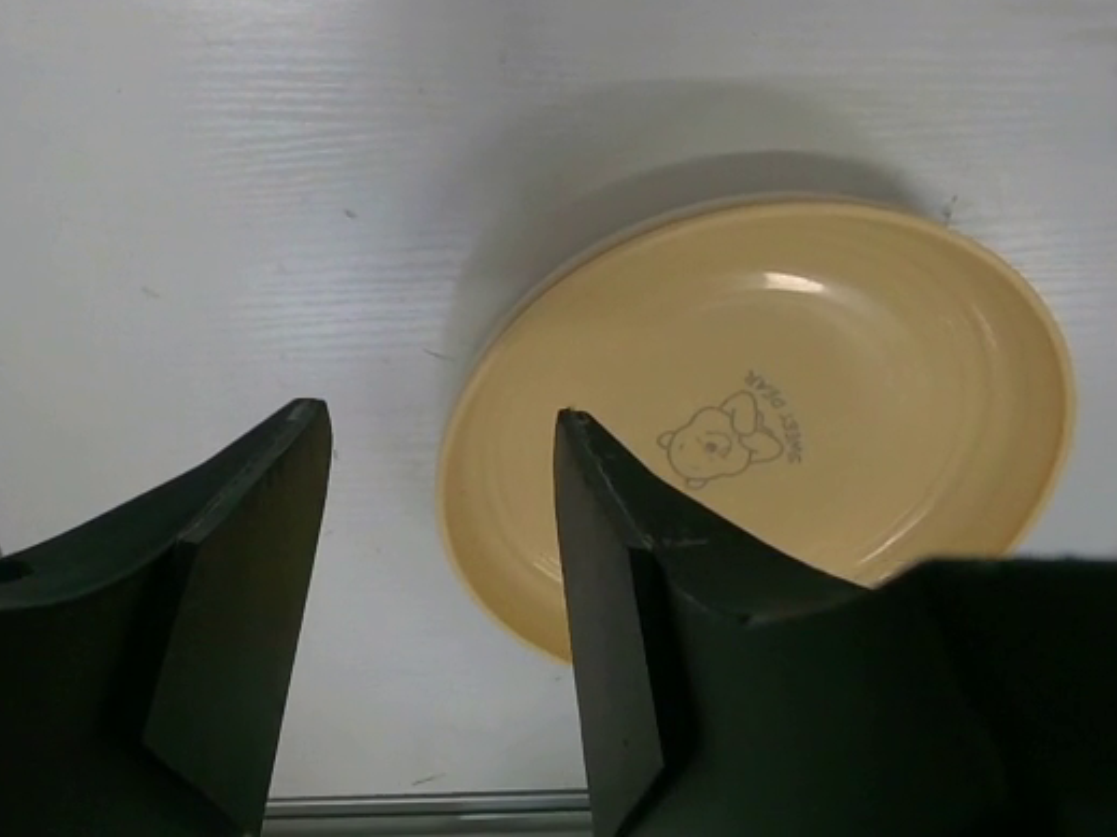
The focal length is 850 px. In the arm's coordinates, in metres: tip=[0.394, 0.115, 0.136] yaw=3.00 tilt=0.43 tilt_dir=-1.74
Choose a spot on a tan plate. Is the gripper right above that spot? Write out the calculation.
Tan plate: pixel (840, 373)
Going straight down, the gripper lands at: (448, 207)
Gap right in the image ≈ 0.132 m
Gap up in the image ≈ -0.058 m
Image right, in the arm's axes = (cos(yaw), sin(yaw)) = (cos(3.00), sin(3.00)) = (-0.990, 0.141)
Image up, in the arm's axes = (-sin(yaw), cos(yaw)) = (-0.141, -0.990)
Move = gap right × image right + gap up × image up = 0.132 × (-0.990, 0.141) + (-0.058) × (-0.141, -0.990) = (-0.123, 0.076) m
New position = tip + move = (0.394, 0.115) + (-0.123, 0.076) = (0.271, 0.191) m
Length of the move = √((-0.123)² + 0.076²) = 0.145 m
Lined up (within 0.02 m)? 0.145 ≥ 0.02, so no
